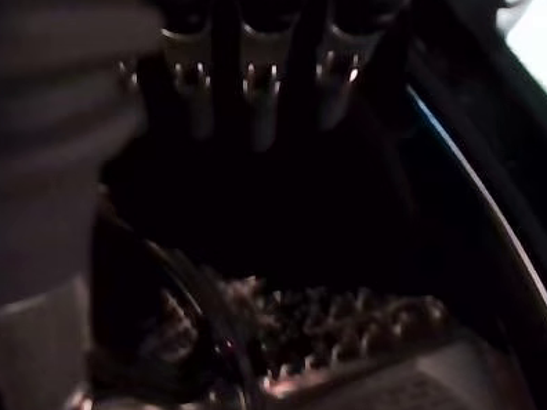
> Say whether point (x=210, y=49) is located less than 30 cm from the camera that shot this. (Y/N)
Y
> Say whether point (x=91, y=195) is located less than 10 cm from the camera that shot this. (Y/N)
Y
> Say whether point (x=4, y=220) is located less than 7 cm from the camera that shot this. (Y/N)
Y
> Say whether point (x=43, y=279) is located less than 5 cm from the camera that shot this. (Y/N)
N
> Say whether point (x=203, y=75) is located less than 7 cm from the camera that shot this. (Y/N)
N
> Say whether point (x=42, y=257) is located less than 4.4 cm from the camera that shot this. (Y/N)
N
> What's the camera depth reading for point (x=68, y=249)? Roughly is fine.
6 cm
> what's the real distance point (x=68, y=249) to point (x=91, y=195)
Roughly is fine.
1 cm
